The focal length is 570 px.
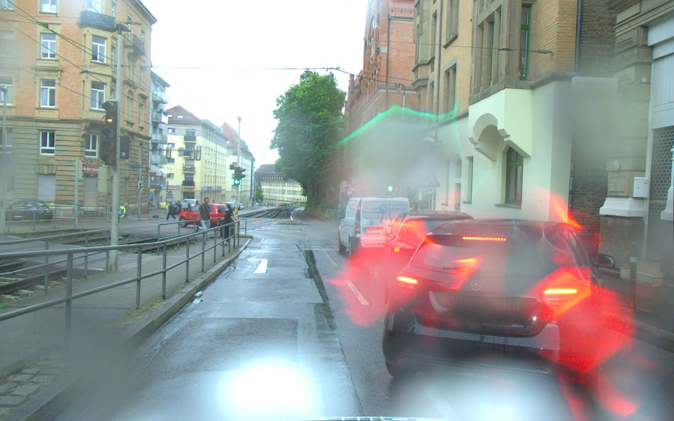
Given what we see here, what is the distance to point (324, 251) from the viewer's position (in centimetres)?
1957

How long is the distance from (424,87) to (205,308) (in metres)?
24.5

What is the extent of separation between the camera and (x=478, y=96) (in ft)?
61.4

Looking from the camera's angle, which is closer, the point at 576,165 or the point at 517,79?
the point at 576,165

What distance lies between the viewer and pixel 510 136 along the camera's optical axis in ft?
53.7

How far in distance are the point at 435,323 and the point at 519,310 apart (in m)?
0.66

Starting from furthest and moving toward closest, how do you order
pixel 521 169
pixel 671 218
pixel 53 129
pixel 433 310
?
pixel 53 129 → pixel 521 169 → pixel 671 218 → pixel 433 310

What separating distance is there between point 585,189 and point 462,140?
8.79 m

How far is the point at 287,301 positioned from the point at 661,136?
799cm

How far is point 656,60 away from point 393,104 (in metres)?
42.5

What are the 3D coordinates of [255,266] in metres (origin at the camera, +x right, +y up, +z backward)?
(-2.25, -1.46, -14.72)

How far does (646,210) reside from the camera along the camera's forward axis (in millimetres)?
11254

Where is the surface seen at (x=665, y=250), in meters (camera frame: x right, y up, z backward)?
(5.86, -0.75, -10.27)

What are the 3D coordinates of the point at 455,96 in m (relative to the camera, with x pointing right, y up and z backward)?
(5.11, 4.79, -25.71)

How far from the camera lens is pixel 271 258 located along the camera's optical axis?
55.3 feet

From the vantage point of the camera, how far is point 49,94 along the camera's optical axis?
45.5 meters

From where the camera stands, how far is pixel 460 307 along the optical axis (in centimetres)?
438

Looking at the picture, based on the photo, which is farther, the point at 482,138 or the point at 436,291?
the point at 482,138

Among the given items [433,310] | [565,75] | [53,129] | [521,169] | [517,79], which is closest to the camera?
[433,310]

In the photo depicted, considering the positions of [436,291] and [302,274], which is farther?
[302,274]

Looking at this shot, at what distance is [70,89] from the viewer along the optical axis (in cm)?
4545

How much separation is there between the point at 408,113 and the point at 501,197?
115 feet

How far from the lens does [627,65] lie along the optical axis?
11503 millimetres
